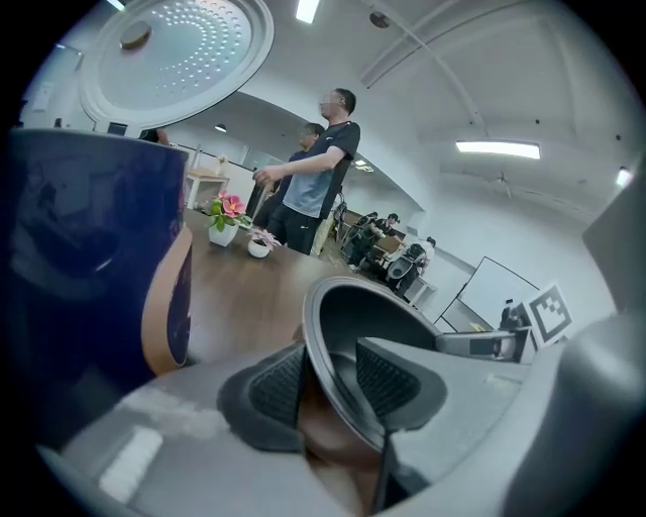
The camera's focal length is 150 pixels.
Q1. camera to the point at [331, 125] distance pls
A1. Approx. 831 millimeters.

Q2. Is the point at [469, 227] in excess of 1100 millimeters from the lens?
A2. Yep.

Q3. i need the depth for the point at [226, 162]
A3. Approx. 1764 millimeters.

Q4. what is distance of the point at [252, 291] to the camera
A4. Approx. 299 millimeters.

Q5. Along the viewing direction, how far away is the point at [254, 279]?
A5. Approx. 335 millimeters.

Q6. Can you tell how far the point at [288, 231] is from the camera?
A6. Approx. 1040 millimeters.

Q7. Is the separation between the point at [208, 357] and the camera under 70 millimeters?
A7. Nope.

